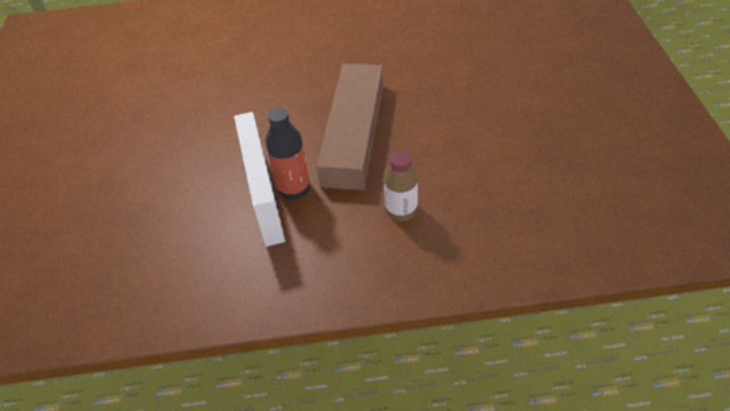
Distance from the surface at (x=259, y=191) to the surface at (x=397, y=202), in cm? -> ~20.4 centimeters
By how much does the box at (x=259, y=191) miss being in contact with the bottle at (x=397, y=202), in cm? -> ~16.3 centimeters
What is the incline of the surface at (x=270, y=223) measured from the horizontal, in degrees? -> ~90°
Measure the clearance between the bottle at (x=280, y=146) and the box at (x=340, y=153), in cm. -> ~1.6 centimeters
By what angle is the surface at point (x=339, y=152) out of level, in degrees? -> ~0°
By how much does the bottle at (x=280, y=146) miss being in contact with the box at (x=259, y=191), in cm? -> ~0.7 centimeters
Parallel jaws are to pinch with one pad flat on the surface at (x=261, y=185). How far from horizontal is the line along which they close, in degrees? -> ~90°
